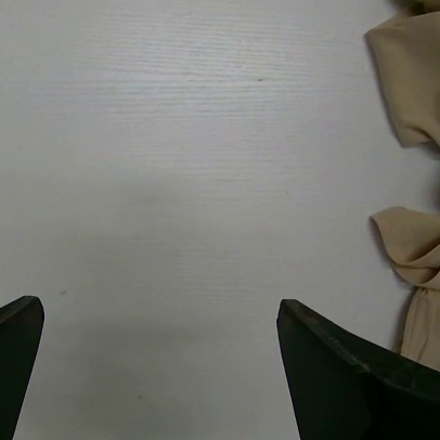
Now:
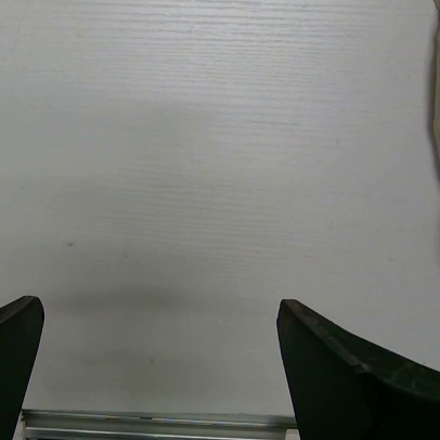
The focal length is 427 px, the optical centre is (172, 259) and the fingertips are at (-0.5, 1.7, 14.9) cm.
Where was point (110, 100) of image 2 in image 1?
[93, 169]
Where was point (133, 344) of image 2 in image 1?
[122, 382]
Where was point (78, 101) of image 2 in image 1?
[66, 171]
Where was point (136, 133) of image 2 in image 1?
[116, 195]
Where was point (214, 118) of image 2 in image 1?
[182, 180]
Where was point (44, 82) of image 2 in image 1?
[37, 157]
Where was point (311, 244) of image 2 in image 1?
[274, 281]
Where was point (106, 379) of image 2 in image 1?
[99, 418]
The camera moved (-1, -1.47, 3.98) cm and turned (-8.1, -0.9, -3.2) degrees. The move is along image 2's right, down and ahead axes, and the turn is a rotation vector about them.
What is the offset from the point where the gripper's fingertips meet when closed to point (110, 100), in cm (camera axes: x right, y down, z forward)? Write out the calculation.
Match in image 1: (93, 169)
Lens distortion: small
Without the rotation = (93, 169) rotated by (8.1, 0.9, 3.2) degrees = (104, 100)
Parallax in x = 104 - 110 = -6 px, too small to triangulate
Estimated depth ≈ 26.4 cm
Right of the camera = (x - centre x) · depth / focal length = (110 - 172) · 26.4 / 427 = -3.8 cm
Down from the camera = (y - centre y) · depth / focal length = (100 - 259) · 26.4 / 427 = -9.8 cm
Offset = (right, down, depth) - fingertips = (-3.8, -9.8, 26.4) - (-0.5, 1.7, 14.9) = (-3.3, -11.5, 11.5) cm
Between the fingers? no
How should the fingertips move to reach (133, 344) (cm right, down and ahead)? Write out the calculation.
Match in image 1: (122, 382)
Lens distortion: small
Without the rotation = (122, 382) rotated by (8.1, 0.9, 3.2) degrees = (125, 316)
Parallax in y = 316 - 344 = -28 px
Pixels from centre = 316 - 259 = 57 px
Depth = (focal length · move down - pixels from centre · move ahead) / parallax = (427 · (-1.47) - 57 · 3.98) / (-28) = (-627.69 - 226.86) / (-28) = -854.55 / (-28) = 30.5 cm
Right of the camera = (x - centre x) · depth / focal length = (133 - 172) · 30.5 / 427 = -2.8 cm
Down from the camera = (y - centre y) · depth / focal length = (344 - 259) · 30.5 / 427 = 6.1 cm
Offset = (right, down, depth) - fingertips = (-2.8, 6.1, 30.5) - (-0.5, 1.7, 14.9) = (-2.3, 4.4, 15.6) cm
Between the fingers? no
